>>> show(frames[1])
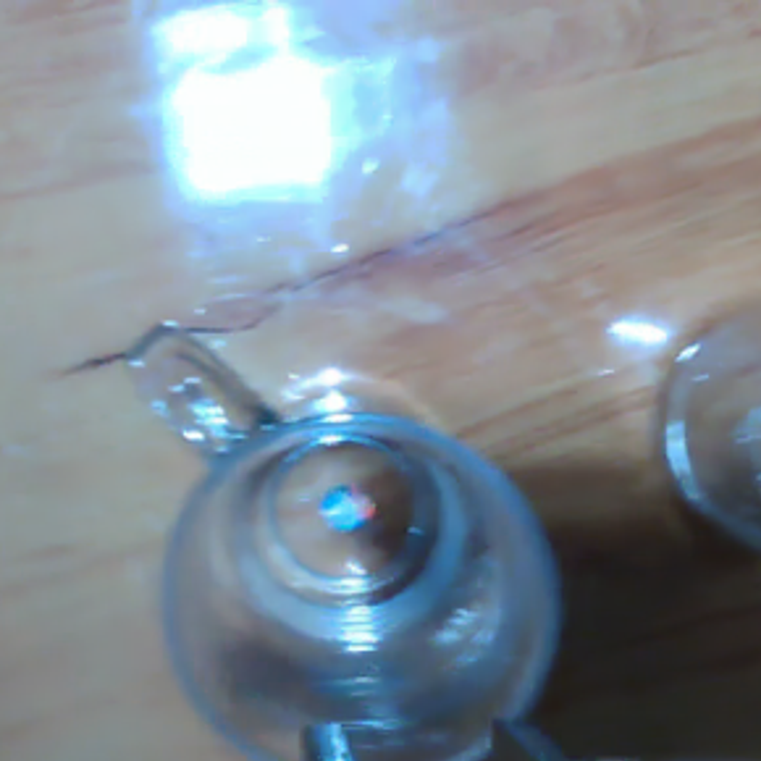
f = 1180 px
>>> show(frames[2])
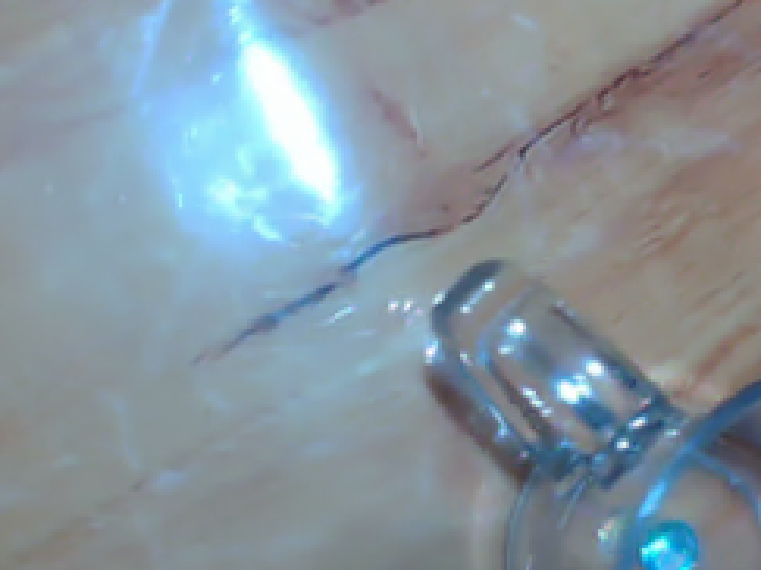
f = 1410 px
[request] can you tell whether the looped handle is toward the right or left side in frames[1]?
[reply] left
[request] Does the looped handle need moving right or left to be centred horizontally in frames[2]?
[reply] left
